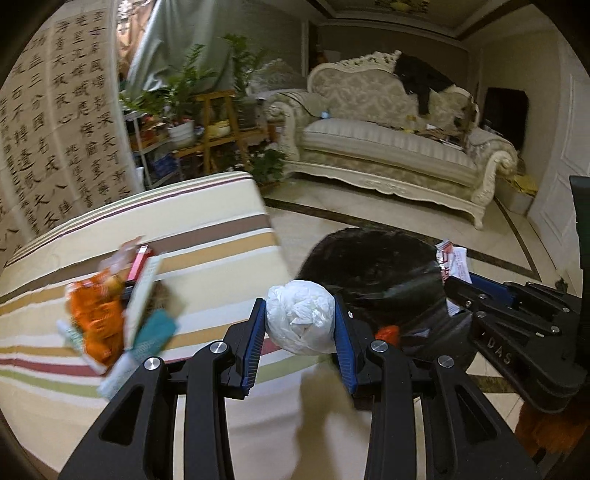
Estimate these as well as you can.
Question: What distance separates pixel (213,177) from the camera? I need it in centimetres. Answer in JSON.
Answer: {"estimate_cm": 37.6}

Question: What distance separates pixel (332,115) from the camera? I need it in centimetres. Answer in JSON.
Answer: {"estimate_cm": 175.9}

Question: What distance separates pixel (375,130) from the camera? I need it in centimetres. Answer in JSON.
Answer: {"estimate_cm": 129.1}

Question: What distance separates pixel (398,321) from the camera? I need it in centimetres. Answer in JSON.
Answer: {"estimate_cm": 31.2}

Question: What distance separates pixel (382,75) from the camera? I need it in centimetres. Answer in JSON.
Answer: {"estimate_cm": 145.1}

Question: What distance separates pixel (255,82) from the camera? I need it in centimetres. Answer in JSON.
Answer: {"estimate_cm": 233.5}

